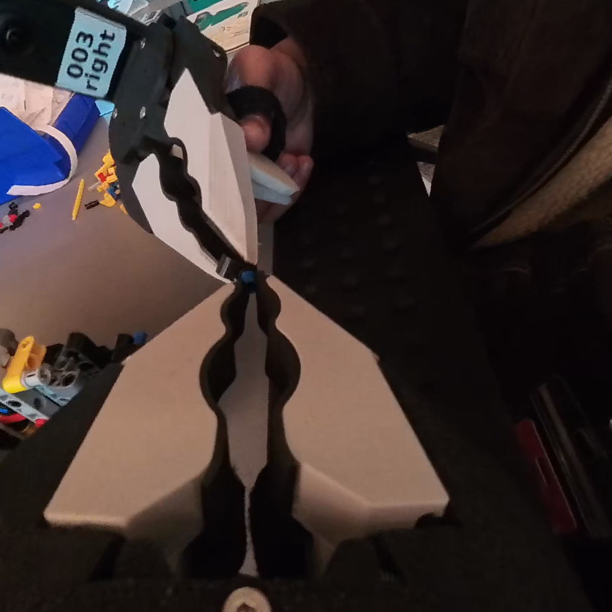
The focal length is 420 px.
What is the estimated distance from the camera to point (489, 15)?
0.243 m

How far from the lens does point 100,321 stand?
0.309 meters

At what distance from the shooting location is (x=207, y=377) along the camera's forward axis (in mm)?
90

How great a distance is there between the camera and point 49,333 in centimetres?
31.9

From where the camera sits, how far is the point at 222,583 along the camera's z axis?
0.050m

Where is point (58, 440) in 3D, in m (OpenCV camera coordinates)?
(-0.046, 0.025, 0.070)

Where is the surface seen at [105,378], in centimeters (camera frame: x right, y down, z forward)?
(-4.4, 1.6, 8.5)

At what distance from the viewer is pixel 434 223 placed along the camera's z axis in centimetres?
24.8

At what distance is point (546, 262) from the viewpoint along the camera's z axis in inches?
12.02

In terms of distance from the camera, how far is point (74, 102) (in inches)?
21.58

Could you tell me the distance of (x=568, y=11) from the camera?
0.688ft
